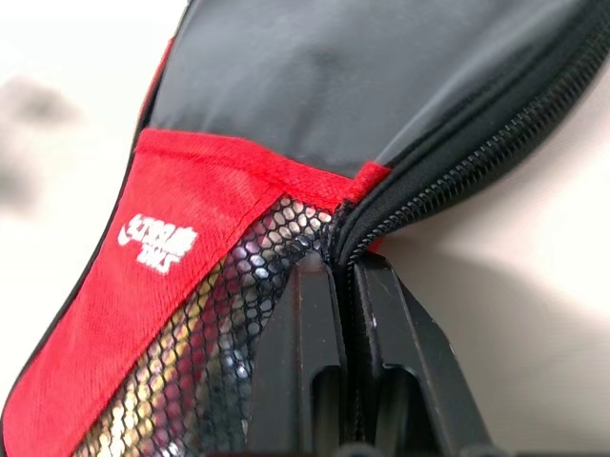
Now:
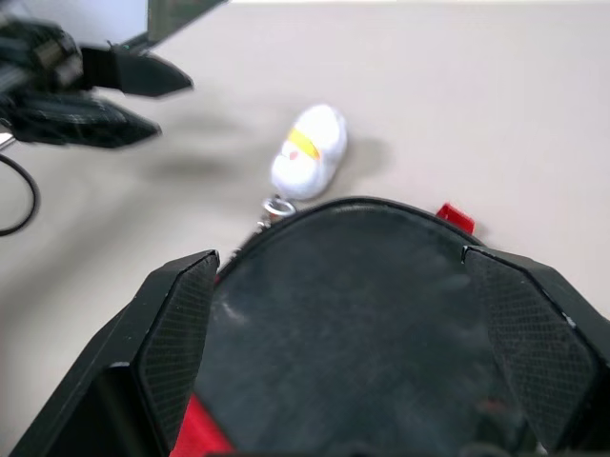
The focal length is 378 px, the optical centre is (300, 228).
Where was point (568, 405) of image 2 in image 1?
on the gripper
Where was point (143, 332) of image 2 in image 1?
on the gripper
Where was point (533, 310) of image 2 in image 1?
on the gripper
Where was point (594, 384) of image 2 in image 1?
on the gripper
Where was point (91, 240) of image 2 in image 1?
out of view
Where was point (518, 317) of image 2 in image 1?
on the gripper
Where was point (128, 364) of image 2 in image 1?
on the gripper
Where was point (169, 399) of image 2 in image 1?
on the gripper
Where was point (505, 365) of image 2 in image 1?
on the gripper
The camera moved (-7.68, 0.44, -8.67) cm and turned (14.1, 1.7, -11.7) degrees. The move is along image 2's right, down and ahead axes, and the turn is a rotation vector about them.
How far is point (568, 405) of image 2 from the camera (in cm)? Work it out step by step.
In image 1: it moves with the camera, so can't triangulate
Depth: about 6.3 cm
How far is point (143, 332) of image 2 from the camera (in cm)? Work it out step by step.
In image 1: it moves with the camera, so can't triangulate
Depth: about 6.3 cm
